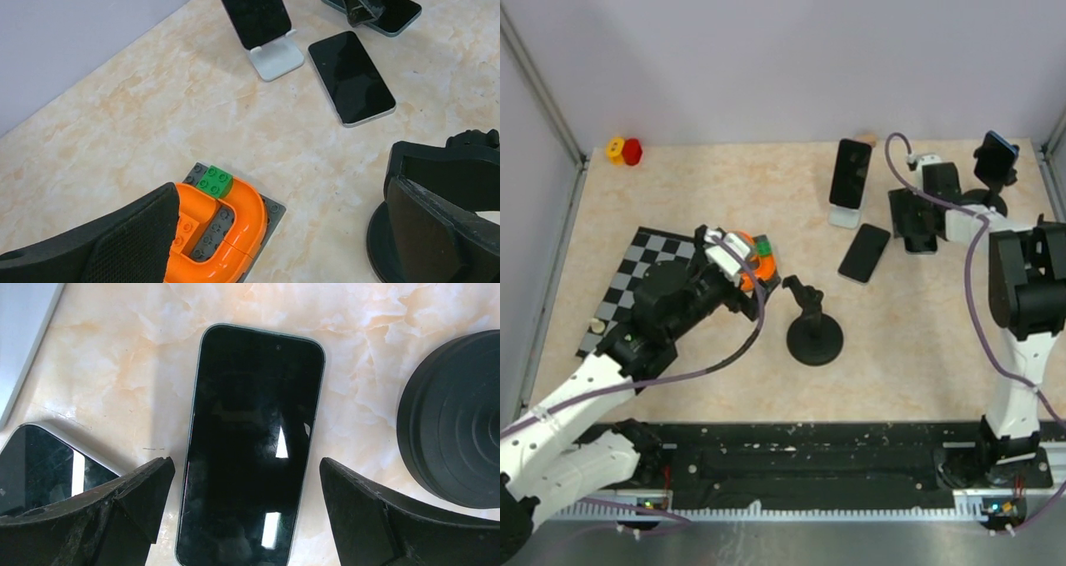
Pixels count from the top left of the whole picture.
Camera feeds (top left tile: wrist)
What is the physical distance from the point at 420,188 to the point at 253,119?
352mm

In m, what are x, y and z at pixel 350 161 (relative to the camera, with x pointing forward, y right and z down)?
(0.401, 0.115, 0.023)

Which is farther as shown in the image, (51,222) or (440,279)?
(51,222)

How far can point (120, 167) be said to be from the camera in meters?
0.49

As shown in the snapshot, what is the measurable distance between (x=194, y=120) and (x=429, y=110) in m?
0.30

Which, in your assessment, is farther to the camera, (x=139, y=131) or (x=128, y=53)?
(x=128, y=53)

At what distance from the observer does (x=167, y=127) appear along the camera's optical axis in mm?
505

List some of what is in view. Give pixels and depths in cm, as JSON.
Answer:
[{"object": "arch", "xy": [247, 223], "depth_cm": 37.0}, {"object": "brick", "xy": [218, 180], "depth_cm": 40.3}]

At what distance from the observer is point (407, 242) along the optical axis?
0.12 metres

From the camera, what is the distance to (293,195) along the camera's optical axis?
0.40 m

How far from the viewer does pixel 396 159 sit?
0.16m

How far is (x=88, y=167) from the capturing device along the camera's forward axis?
19.89 inches

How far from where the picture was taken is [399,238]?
0.13 meters

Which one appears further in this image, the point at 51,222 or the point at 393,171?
the point at 51,222

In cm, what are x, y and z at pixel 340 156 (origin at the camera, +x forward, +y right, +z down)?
(40.8, 10.5, 1.8)

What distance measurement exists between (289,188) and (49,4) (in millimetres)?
422

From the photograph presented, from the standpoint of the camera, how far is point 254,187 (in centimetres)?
42.0

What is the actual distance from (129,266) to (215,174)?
0.31m
